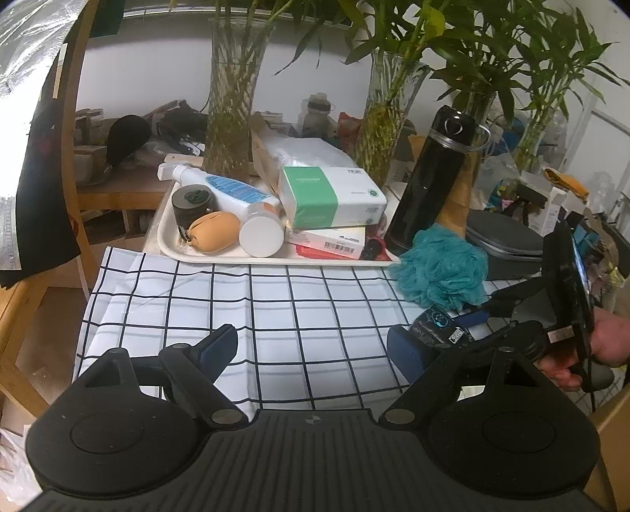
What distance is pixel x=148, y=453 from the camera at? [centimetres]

4.3 centimetres or so.

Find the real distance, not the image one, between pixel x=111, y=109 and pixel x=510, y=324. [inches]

~46.1 inches

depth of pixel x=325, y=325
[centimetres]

The camera is 31.4 centimetres from pixel x=325, y=325.

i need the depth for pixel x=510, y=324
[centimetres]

Its depth is about 23.7 centimetres.

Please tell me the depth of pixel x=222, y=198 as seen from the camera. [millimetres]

Close to 392 millimetres.

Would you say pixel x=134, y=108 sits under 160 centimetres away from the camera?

yep

